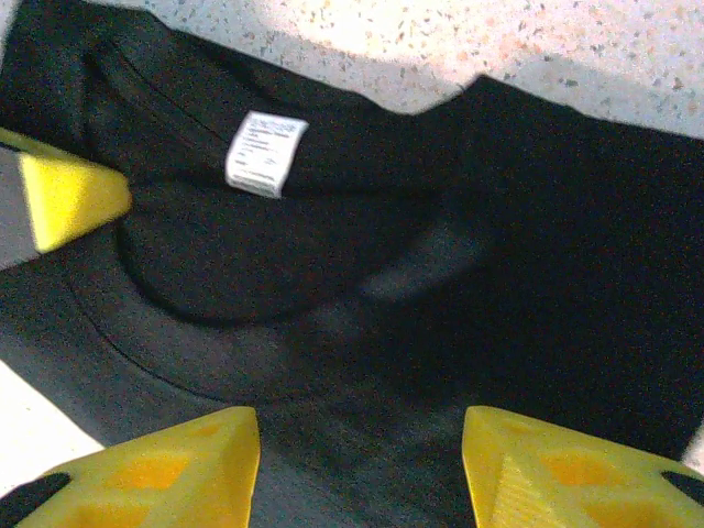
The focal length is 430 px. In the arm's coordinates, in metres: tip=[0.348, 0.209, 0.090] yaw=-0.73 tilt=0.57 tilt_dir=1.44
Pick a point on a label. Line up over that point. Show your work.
Label: pixel (265, 151)
Going straight down, the gripper lands at: (418, 367)
Error right in the image: about -0.051 m
Error up in the image: about 0.076 m
Image right, in the arm's axes = (cos(yaw), sin(yaw)) = (cos(-0.73), sin(-0.73)) = (0.745, -0.667)
Image up, in the arm's axes = (-sin(yaw), cos(yaw)) = (0.667, 0.745)
Move = error right * image right + error up * image up = -0.051 * (0.745, -0.667) + 0.076 * (0.667, 0.745) = (0.013, 0.091) m
Goal = tip + move = (0.348, 0.209) + (0.013, 0.091) = (0.361, 0.300) m
Distance to move = sqrt(0.013^2 + 0.091^2) = 0.092 m
Lined up before the move (within 0.02 m)? 0.092 >= 0.02, so no
